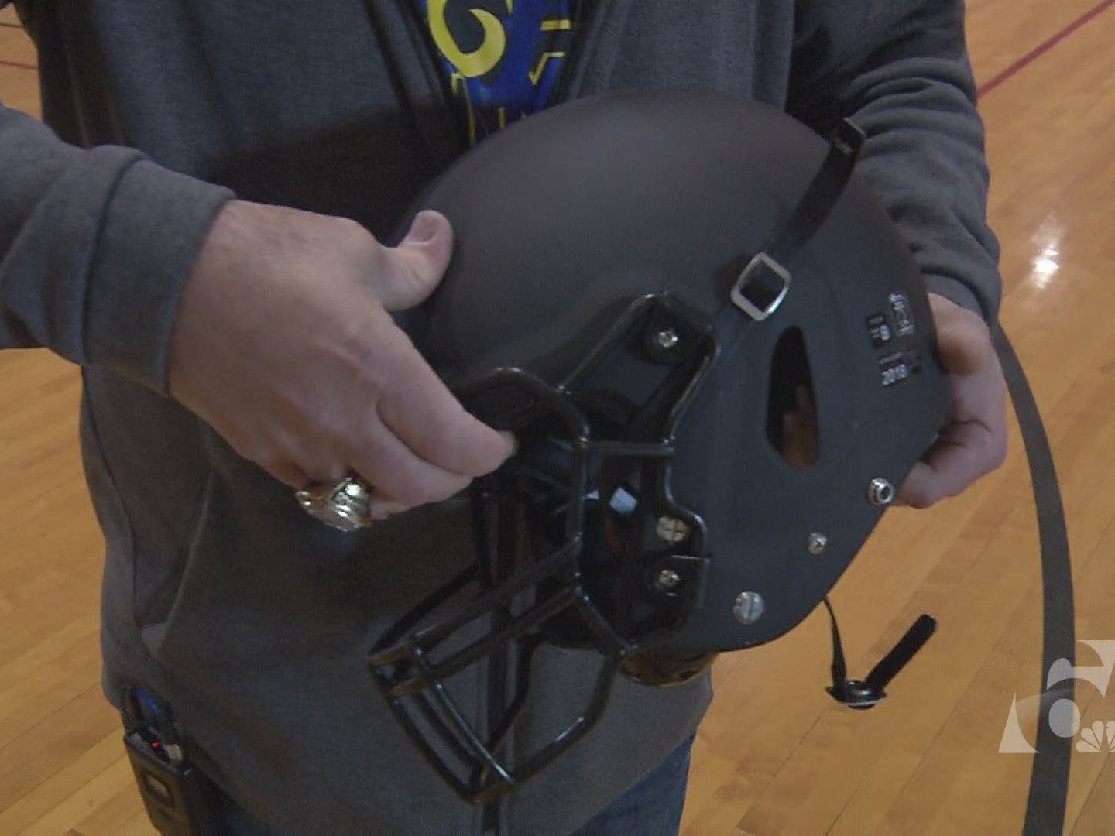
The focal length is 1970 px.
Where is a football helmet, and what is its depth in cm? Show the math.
Pixel: (661, 400)
Endpoints: (489, 799), (769, 109)
Size in pixels = √((769 - 489)² + (799 - 109)²) = 745 px
Actual size ≈ 32.0 cm
Depth = focal length × actual size / size in pixels = 1970 × 32.0 / 745 = 84.6 cm
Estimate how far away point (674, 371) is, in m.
0.820
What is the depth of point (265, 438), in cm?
74.2
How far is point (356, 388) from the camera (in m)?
0.727
